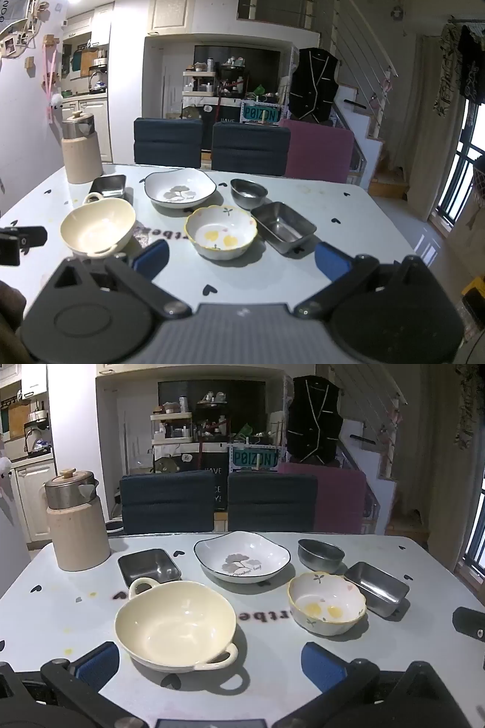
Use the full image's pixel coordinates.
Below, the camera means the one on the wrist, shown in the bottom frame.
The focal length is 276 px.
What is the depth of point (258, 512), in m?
1.089
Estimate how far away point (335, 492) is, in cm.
190.5
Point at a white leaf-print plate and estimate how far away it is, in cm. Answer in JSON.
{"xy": [242, 558], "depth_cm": 64.8}
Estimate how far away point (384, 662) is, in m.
0.367
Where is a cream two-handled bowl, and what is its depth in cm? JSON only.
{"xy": [174, 625], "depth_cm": 46.1}
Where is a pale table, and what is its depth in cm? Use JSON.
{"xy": [26, 617], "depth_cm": 46.3}
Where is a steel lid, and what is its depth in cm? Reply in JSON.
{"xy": [69, 494], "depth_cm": 52.8}
